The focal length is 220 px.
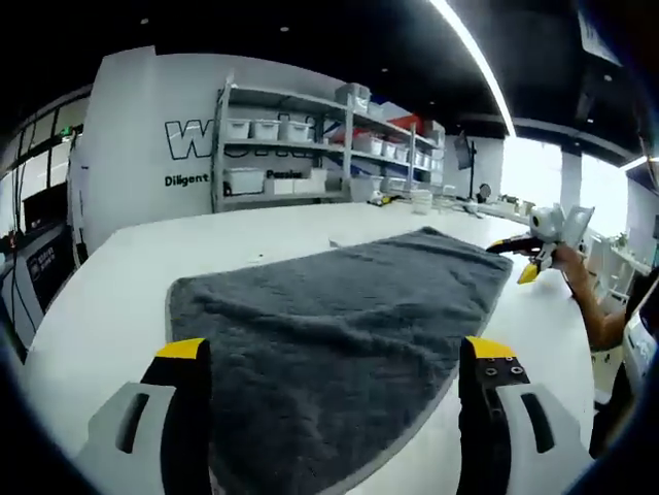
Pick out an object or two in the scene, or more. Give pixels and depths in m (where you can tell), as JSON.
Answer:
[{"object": "white table", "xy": [113, 278]}, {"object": "grey towel", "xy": [330, 319], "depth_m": 0.233}]

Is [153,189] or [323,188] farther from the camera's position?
[323,188]

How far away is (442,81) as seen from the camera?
2.51m

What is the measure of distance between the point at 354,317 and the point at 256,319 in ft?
0.36

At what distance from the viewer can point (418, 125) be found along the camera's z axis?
4262 mm

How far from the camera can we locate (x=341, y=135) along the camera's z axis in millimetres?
3080

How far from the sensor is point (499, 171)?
163.03 inches

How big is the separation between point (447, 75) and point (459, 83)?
0.34m

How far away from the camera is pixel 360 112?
8.352ft

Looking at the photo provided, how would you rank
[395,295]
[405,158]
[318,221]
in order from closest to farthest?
[395,295], [318,221], [405,158]

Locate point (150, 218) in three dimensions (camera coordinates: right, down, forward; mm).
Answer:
(-2036, -324, 1784)

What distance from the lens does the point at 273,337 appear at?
196mm

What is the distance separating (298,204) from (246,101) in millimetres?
1580

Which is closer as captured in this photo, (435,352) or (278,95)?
(435,352)

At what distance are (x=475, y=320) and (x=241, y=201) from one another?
2153 mm

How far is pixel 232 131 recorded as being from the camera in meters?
1.79

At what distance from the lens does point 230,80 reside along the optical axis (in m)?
1.44

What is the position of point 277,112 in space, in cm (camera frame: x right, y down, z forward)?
(-74.7, -177.9, 244.1)
